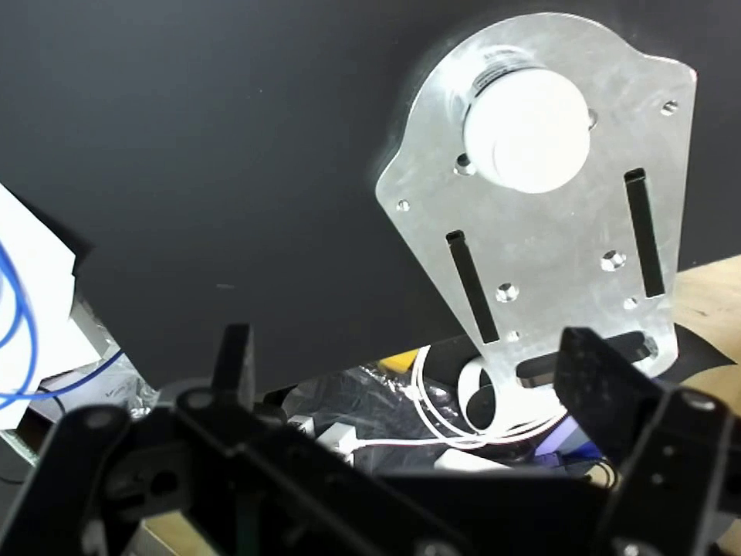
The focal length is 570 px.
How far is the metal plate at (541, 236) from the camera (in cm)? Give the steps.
Real span ≈ 19.2 cm
Opposite edges: (377, 184), (683, 205)
Span in pixels = sqrt((683 - 377)^2 + (205 - 184)^2) = 307 px
Distance from the camera = focal length * real span / span in pixels = 570 * 19.2 / 307 = 35.6 cm
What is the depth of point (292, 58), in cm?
35.1
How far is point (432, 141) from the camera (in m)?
0.348
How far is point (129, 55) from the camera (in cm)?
35.9
